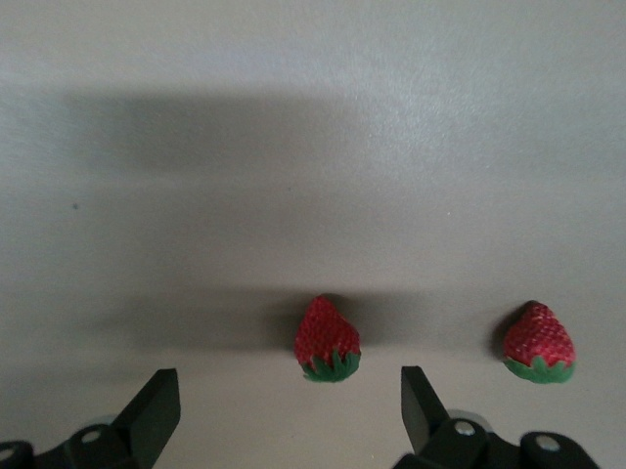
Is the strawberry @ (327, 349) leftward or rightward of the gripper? Right
